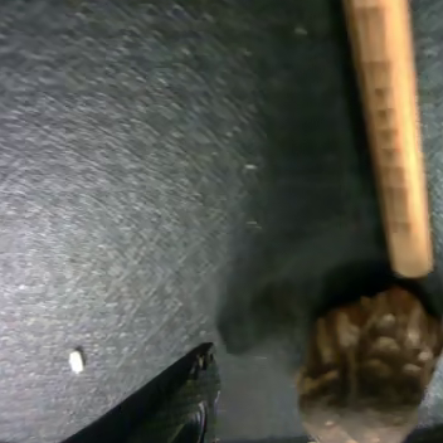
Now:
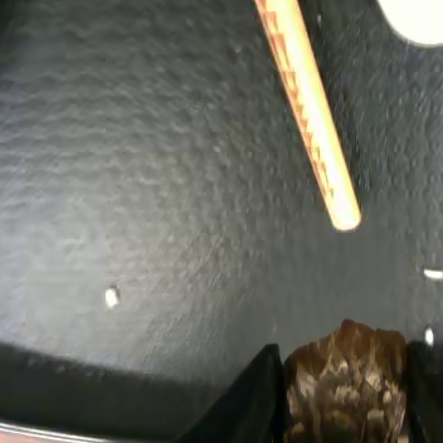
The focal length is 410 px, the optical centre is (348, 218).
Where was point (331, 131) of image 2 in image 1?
[419, 147]
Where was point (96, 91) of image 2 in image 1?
[82, 76]
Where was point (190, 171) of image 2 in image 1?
[208, 195]
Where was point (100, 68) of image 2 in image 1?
[92, 42]
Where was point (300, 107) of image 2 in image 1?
[384, 113]
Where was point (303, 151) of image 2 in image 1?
[370, 170]
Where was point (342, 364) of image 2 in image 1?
moved
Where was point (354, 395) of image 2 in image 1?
moved
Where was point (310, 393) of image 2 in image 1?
moved
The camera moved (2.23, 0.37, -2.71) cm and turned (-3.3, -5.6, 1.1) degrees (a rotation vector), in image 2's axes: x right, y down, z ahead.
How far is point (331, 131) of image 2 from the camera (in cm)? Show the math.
Same point in image 1: (419, 147)
Lens distortion: small
With the camera's turn undone = (419, 147) rotated by (3.3, 5.6, -1.1) degrees = (461, 119)
Parallax in x = 461 - 331 = 130 px
Pixels from centre = 461 - 348 = 113 px
Depth = (focal length * move right - pixels from centre * move ahead) / parallax = (410 * 2.23 - 113 * (-2.71)) / 130 = (914.3 - (-306.23)) / 130 = 1220.53 / 130 = 9.4 cm
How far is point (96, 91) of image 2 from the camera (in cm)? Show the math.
Same point in image 1: (82, 76)
Lens distortion: small
With the camera's turn undone = (82, 76) rotated by (3.3, 5.6, -1.1) degrees = (128, 63)
Parallax in x = 128 - 96 = 32 px
Pixels from centre = 128 - 348 = -220 px
Depth = (focal length * move right - pixels from centre * move ahead) / parallax = (410 * 2.23 - (-220) * (-2.71)) / 32 = (914.3 - 596.2) / 32 = 318.1 / 32 = 9.9 cm
